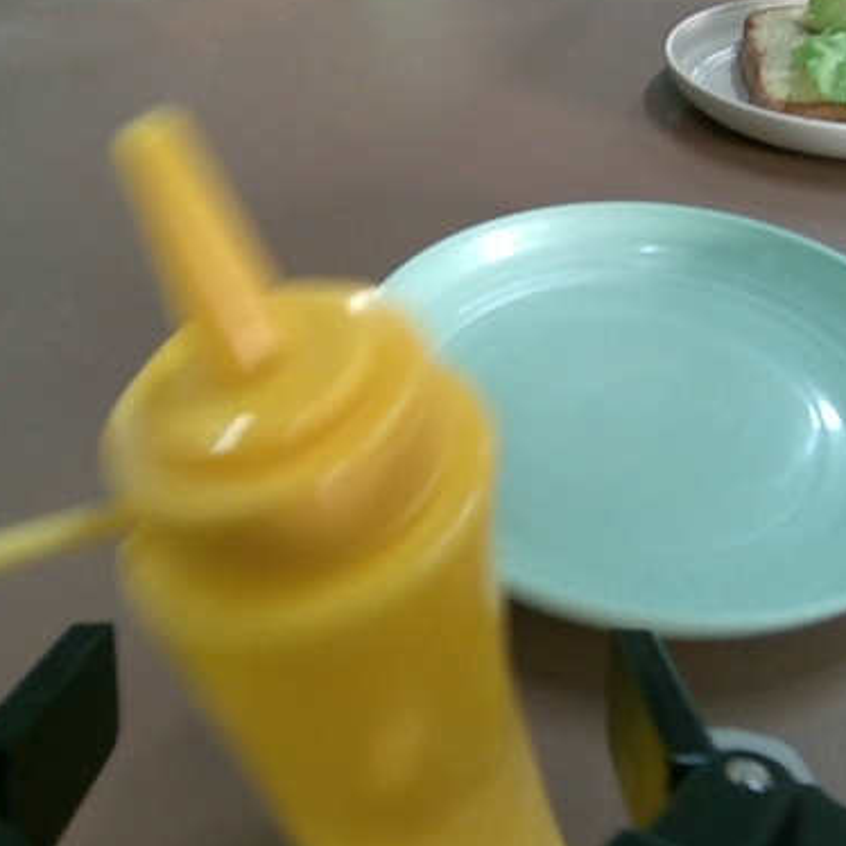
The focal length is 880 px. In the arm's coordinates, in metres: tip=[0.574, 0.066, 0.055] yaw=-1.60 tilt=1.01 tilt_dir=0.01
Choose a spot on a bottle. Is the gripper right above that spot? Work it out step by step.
Bottle: at (322, 568)
Where the gripper would land: (371, 650)
Offset right in the image ≈ 0.004 m
Offset up in the image ≈ -0.031 m, after correcting for the viewing angle (in raw pixels, the point is above the landing spot)
Image right, in the arm's axes = (cos(yaw), sin(yaw)) = (cos(-1.60), sin(-1.60)) = (-0.029, -1.000)
Image up, in the arm's axes = (-sin(yaw), cos(yaw)) = (1.000, -0.029)
Move = offset right · image right + offset up · image up = 0.004 · (-0.029, -1.000) + (-0.031) · (1.000, -0.029) = (-0.031, -0.003) m
New position = tip + move = (0.574, 0.066) + (-0.031, -0.003) = (0.543, 0.063) m
Distance to move = √((-0.031)² + (-0.003)²) = 0.031 m
Lined up (within 0.02 m)? 0.031 ≥ 0.02, so no
